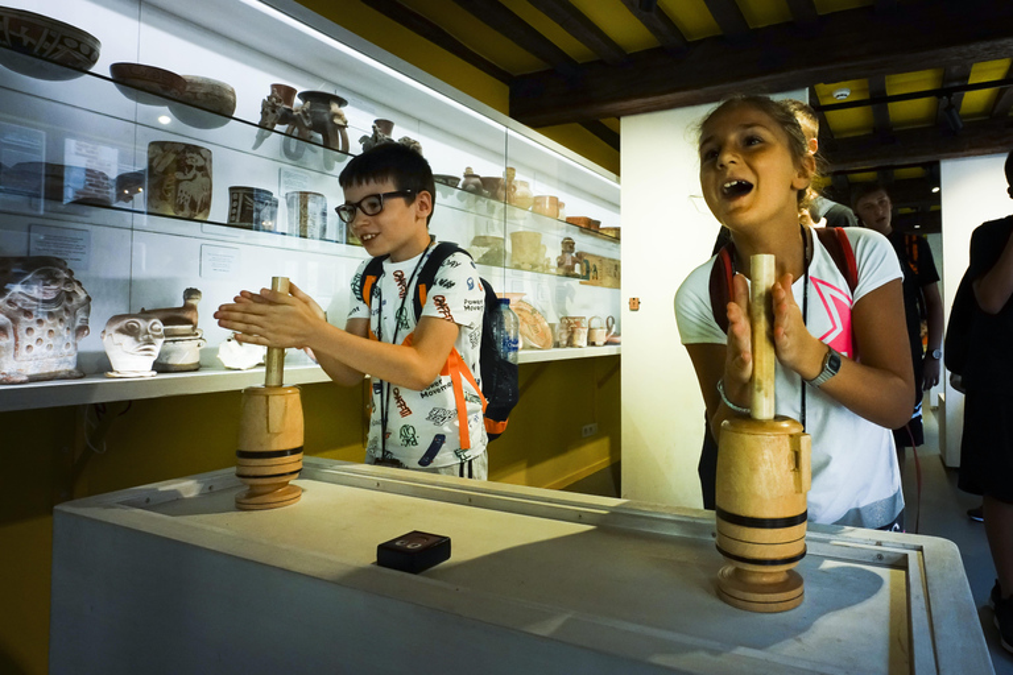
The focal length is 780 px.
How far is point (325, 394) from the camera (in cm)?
220.8
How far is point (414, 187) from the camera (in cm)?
134.2
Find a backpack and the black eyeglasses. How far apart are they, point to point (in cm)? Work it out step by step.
Backpack: pixel (490, 352), depth ≈ 153.9 cm
Black eyeglasses: pixel (368, 205), depth ≈ 131.6 cm
Gap in the image plane ≈ 32.3 cm
Depth gap = 153.9 - 131.6 = 22.3 cm
Distance = √(gap in the image plane² + depth gap²) = √(32.3² + 22.3²) = 39.3 cm
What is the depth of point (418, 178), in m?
1.354
